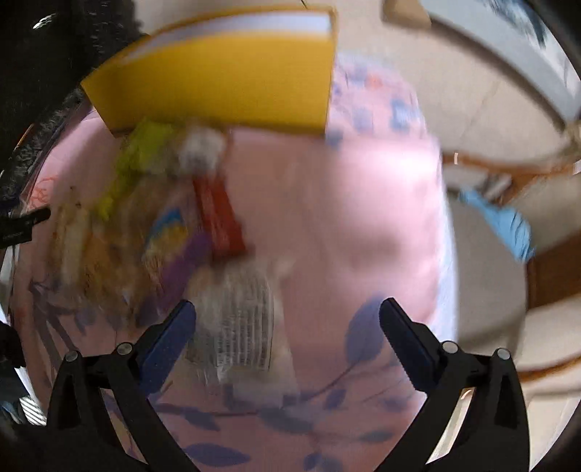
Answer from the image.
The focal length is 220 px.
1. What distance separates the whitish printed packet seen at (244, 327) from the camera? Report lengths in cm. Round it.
11 cm
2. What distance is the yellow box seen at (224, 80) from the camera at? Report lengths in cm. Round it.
15 cm
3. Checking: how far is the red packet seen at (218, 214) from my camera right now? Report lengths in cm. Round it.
16 cm
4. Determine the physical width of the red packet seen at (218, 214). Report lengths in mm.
25 mm
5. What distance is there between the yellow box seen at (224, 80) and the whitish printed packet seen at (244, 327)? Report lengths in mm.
190 mm
